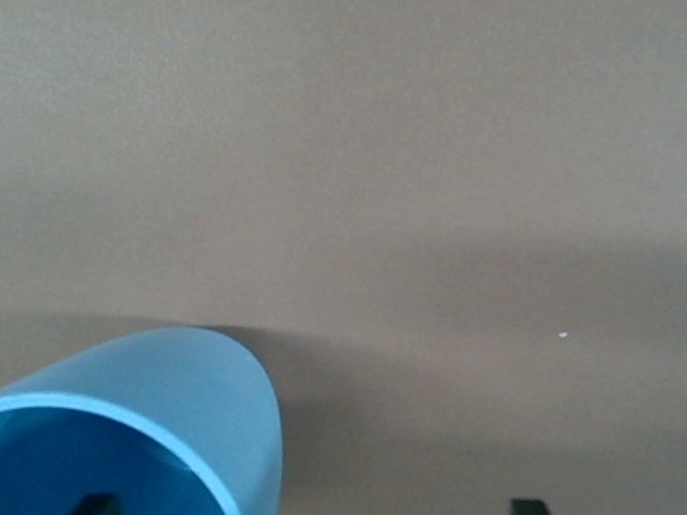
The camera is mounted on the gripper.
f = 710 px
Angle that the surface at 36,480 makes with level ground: 86°
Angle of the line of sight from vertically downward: 9°
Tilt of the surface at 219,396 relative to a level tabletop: 82°
